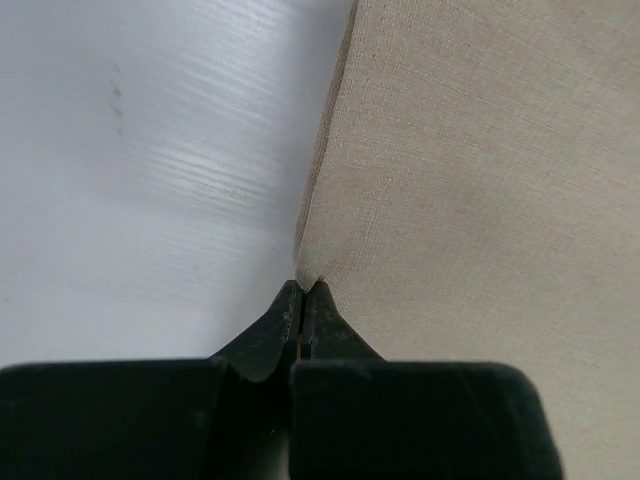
**Question:** The spot at pixel x=53, y=223 is how far from the camera?
1) 17 cm
2) 50 cm
3) 86 cm
4) 29 cm
**Answer:** 1

**Question:** The spot at pixel x=525, y=260 is how far from the camera?
1) 8 cm
2) 74 cm
3) 35 cm
4) 17 cm
**Answer:** 4

**Question:** The spot at pixel x=573, y=114 is how far from the camera?
1) 75 cm
2) 25 cm
3) 14 cm
4) 43 cm
**Answer:** 3

